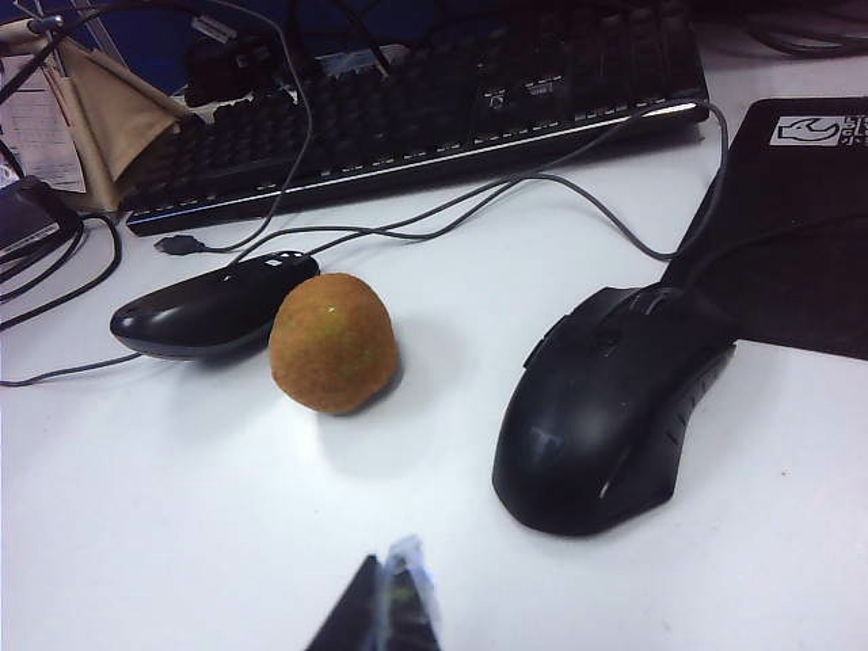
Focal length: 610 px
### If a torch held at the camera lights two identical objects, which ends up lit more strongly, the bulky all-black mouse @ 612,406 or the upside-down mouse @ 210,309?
the bulky all-black mouse

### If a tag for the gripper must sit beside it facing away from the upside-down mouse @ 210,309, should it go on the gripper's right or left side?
right

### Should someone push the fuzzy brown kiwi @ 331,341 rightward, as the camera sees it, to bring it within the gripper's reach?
yes

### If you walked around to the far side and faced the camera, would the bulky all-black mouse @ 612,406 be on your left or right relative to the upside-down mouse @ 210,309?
left

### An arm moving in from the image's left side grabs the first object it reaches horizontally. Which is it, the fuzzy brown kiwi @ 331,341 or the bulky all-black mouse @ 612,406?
the fuzzy brown kiwi

